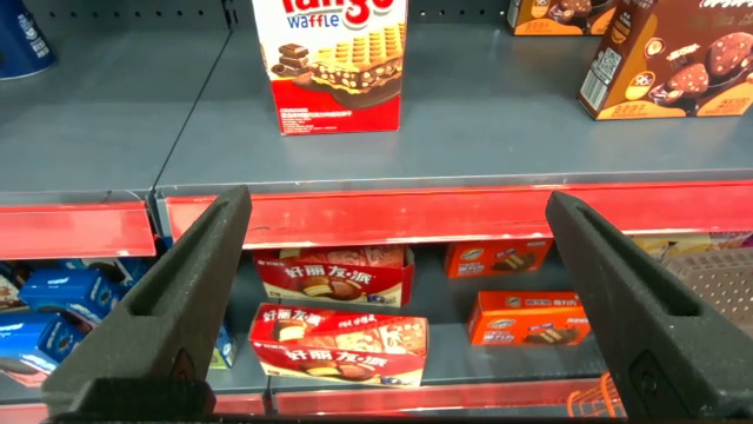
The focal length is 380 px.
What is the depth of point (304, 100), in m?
0.271
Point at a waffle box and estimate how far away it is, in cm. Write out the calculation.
Position in the image: (327, 345)
Edges: (249, 338), (426, 354)
Size in the image = √((426 - 249)² + (354 - 338)²) = 178 px
Physical size ≈ 22.6 cm
Distance from the camera = focal length × physical size / size in the image = 380 × 22.6 / 178 = 48.2 cm
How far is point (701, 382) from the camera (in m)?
0.063
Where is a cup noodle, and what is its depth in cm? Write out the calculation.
Position in the image: (333, 40)
Edges: (265, 67), (402, 67)
Size in the image = 402 - 265 = 137 px
Physical size ≈ 9.2 cm
Distance from the camera = focal length × physical size / size in the image = 380 × 9.2 / 137 = 25.5 cm
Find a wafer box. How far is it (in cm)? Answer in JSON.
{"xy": [534, 318], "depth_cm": 54.6}
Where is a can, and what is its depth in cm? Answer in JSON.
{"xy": [27, 58], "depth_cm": 34.5}
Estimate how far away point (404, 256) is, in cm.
58.2
